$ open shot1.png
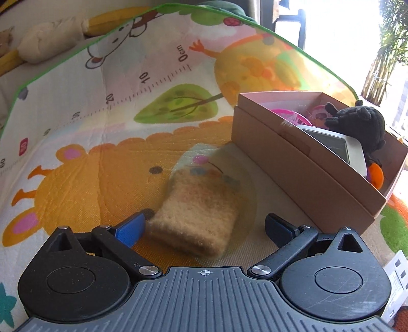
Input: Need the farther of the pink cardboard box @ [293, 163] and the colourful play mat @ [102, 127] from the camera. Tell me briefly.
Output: Farther: the colourful play mat
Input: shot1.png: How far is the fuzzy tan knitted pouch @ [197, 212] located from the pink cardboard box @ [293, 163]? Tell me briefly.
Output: Around 9.9 cm, point to point.
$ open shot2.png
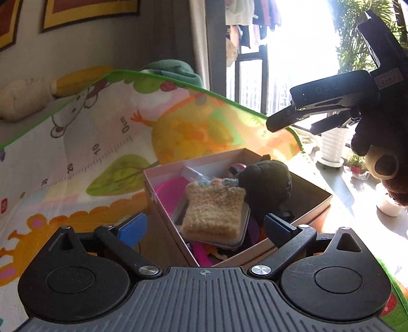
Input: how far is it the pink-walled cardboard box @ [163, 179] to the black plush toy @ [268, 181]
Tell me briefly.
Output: That's roughly 16.0 cm.
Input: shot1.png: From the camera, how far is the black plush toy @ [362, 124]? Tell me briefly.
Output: Around 16.5 cm.
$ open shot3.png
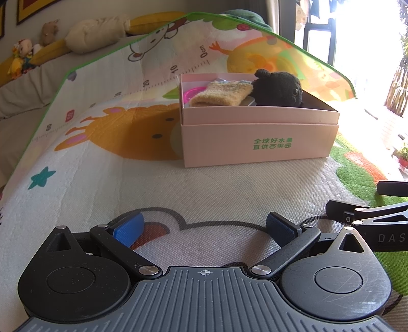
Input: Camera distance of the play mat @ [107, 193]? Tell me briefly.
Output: Depth: 18.0 cm.
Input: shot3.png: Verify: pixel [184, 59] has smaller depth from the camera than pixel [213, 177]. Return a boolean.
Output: false
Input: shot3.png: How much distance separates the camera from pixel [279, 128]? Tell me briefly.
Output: Depth: 19.3 cm.
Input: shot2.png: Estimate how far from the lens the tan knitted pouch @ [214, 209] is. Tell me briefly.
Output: Depth: 20.9 cm.
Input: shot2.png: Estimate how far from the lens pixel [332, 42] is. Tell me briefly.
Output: It's roughly 128.2 cm from the lens.
